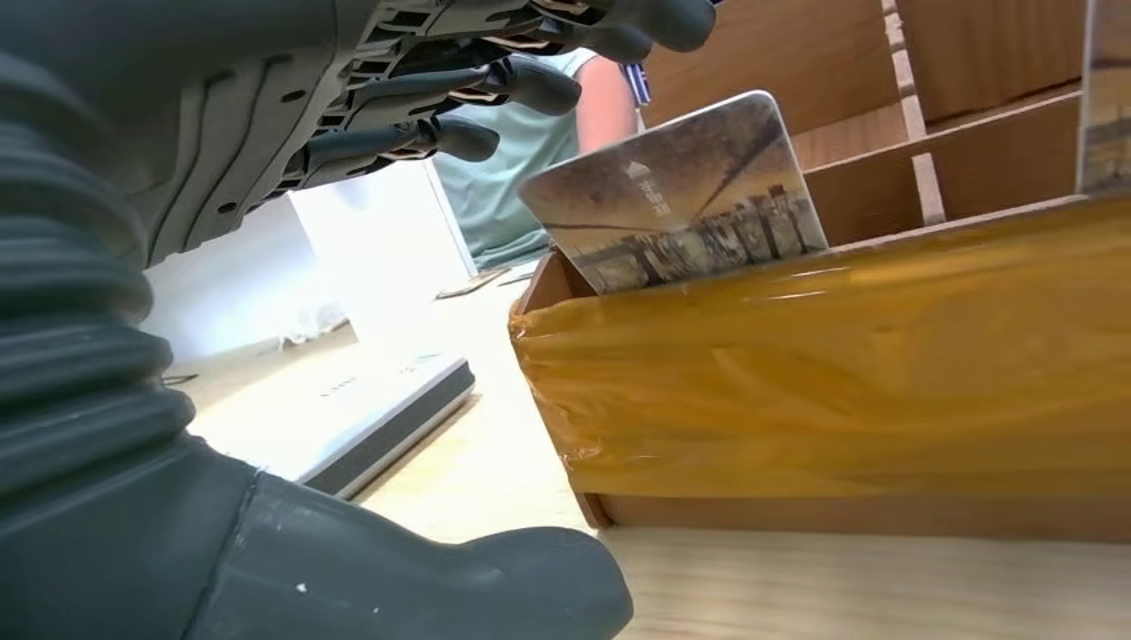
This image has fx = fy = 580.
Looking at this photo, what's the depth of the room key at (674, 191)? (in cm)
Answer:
roughly 11.0 centimetres
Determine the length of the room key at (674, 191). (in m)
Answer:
roughly 0.052 metres
